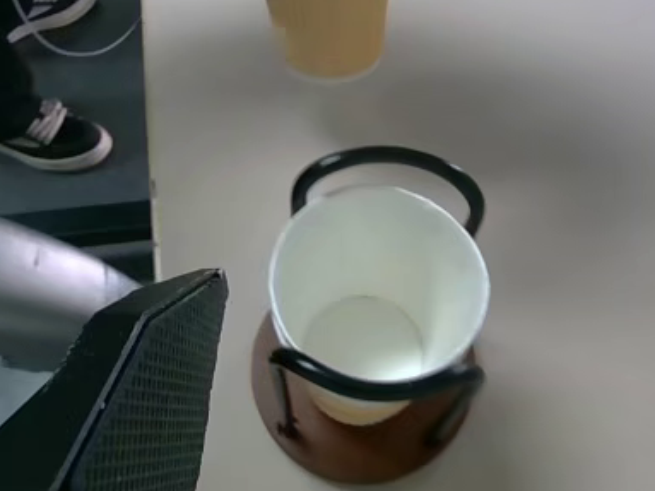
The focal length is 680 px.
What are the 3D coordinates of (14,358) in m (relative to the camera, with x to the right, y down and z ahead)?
(-0.218, 0.079, 0.493)

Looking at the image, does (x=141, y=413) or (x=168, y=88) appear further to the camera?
(x=168, y=88)

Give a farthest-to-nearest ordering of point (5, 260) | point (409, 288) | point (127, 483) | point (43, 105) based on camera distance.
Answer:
point (43, 105) > point (5, 260) > point (409, 288) > point (127, 483)

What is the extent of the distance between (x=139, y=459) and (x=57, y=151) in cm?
128.1

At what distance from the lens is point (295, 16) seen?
0.318 metres

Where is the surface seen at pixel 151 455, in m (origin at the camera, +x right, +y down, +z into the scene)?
(-0.019, 0.023, 0.075)

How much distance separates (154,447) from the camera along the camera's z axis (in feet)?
0.249

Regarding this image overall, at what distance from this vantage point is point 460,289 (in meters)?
0.246

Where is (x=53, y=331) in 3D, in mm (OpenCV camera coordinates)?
(-189, 59, 488)

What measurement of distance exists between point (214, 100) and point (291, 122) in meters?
0.047

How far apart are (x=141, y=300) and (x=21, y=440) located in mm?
25

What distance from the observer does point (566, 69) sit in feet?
1.356

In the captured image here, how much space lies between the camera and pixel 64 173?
1.294m

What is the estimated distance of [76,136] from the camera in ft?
4.135

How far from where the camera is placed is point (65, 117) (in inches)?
49.70

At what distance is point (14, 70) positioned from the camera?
1180 millimetres

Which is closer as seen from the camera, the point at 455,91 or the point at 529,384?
the point at 529,384

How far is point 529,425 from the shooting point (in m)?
0.313

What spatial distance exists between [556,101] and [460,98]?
6.1 cm

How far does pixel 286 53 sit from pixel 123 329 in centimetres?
29.1

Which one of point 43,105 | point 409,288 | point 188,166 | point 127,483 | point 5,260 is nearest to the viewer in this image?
point 127,483

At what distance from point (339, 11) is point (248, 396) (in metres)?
0.183

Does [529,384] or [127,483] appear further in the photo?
[529,384]
